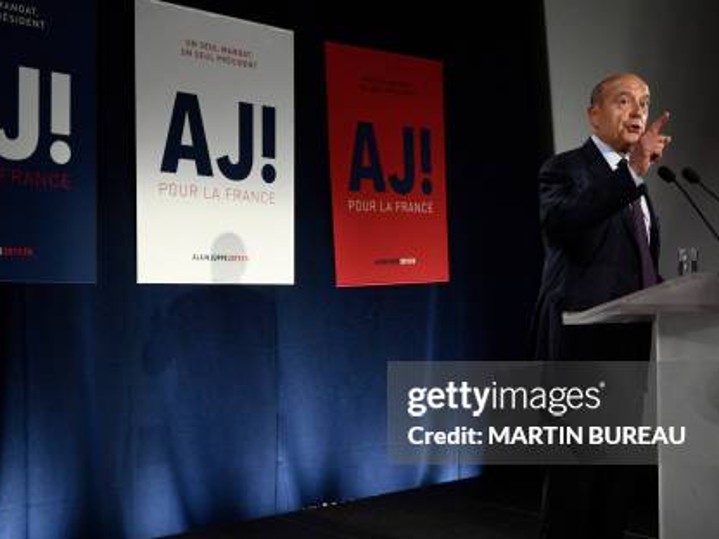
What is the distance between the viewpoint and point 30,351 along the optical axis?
3072mm

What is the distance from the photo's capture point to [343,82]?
4017 millimetres

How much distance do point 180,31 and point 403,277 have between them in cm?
154

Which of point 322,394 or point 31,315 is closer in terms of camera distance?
point 31,315

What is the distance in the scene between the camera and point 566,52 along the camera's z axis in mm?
4855

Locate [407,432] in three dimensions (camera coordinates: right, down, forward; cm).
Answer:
(23, 78, 433)

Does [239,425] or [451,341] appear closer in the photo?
[239,425]

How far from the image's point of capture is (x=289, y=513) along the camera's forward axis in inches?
150

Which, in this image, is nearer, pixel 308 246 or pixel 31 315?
pixel 31 315

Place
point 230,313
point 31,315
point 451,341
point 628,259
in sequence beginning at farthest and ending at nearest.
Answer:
point 451,341, point 230,313, point 31,315, point 628,259

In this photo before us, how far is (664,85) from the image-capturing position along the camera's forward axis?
4.44 metres

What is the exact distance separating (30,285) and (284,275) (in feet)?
3.61

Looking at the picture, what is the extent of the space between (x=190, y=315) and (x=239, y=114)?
0.83 metres

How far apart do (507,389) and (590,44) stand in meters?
1.84

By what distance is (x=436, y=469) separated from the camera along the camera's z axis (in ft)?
14.7

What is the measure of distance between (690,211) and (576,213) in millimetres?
2309

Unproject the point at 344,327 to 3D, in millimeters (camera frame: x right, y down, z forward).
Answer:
(-67, 262, 4083)

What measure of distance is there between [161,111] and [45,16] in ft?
1.74

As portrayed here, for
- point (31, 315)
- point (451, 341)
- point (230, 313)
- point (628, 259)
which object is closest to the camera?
point (628, 259)

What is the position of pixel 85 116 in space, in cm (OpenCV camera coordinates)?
(-99, -55, 321)

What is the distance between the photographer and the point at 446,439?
457cm

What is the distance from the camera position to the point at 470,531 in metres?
3.62

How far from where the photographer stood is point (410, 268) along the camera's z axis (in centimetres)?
431
